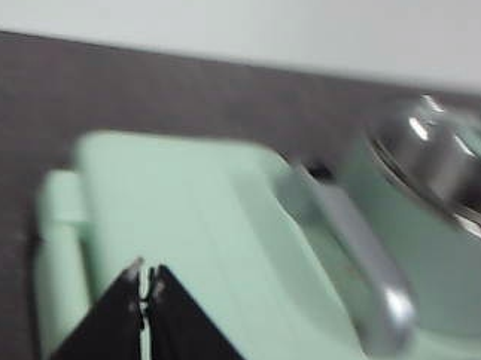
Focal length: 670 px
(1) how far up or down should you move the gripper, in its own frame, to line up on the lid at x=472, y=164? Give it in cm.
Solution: 11.0 down
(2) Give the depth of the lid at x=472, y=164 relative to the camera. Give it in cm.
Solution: 45.1
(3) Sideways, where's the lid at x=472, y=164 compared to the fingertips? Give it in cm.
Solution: 21.6 right
